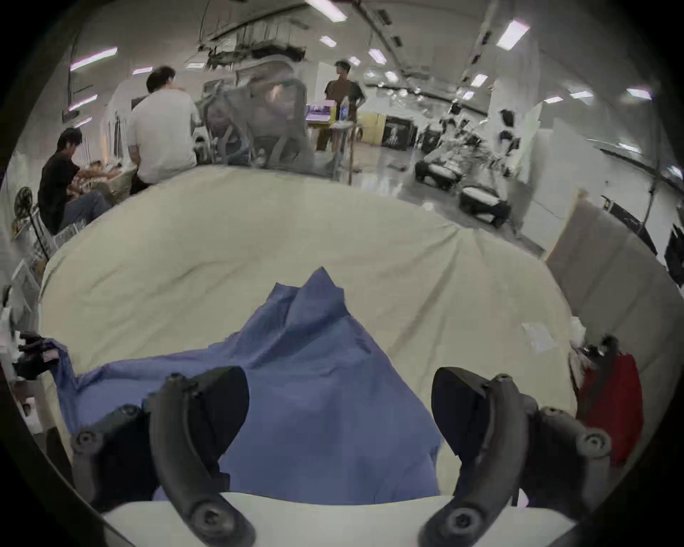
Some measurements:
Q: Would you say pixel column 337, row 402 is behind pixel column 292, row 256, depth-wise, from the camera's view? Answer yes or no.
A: no
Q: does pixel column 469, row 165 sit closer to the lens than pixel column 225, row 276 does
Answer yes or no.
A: no
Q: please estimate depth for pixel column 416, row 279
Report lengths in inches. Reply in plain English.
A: 15.7 inches or so.
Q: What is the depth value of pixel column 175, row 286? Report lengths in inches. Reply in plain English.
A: 11.8 inches, roughly.
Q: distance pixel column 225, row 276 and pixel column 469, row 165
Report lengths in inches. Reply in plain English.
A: About 149.4 inches apart.
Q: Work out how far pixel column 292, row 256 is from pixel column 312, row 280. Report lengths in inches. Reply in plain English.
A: Approximately 4.1 inches.
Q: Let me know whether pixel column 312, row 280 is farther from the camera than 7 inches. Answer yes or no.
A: yes
